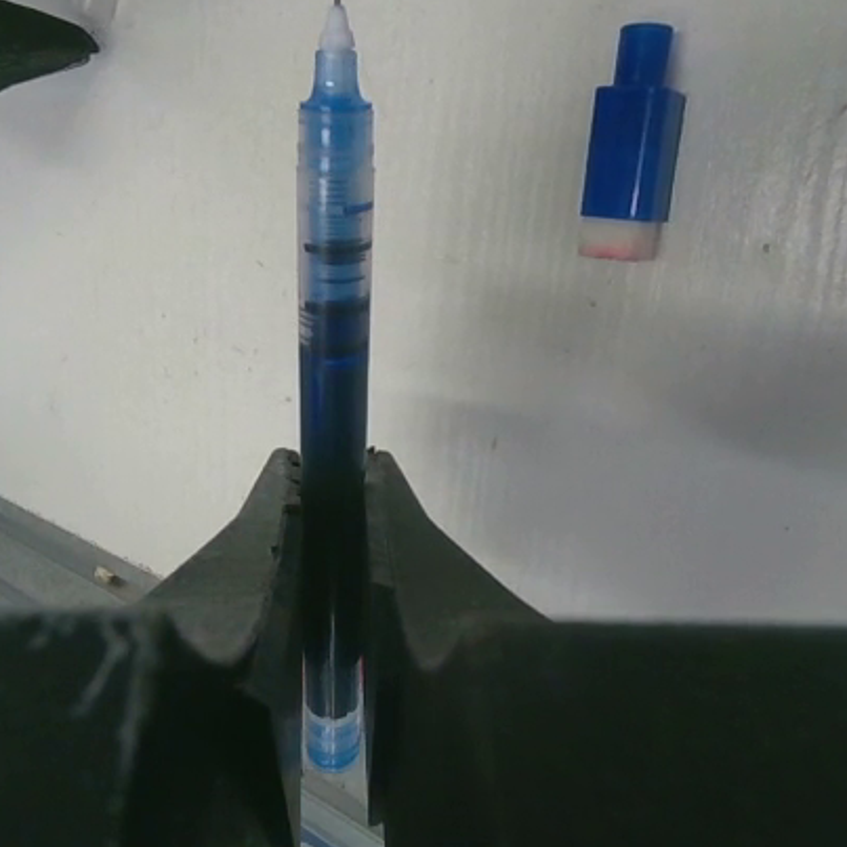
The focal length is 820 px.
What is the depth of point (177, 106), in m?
0.23
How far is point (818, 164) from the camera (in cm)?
13.3
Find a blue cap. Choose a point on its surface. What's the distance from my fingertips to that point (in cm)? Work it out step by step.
Where the fingertips would meet: at (337, 472), depth: about 14.9 cm
Blue cap: at (639, 112), depth: about 13.9 cm
Ahead = object depth - fingertip depth = 13.9 - 14.9 = -1.0 cm
Right of the fingertips: about 5.2 cm
Down from the fingertips: about -6.3 cm
Straight-line distance = sqrt(ahead^2 + right^2 + down^2) = sqrt((-1.0)^2 + 5.2^2 + (-6.3)^2) = 8.2 cm
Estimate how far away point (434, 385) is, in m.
0.19
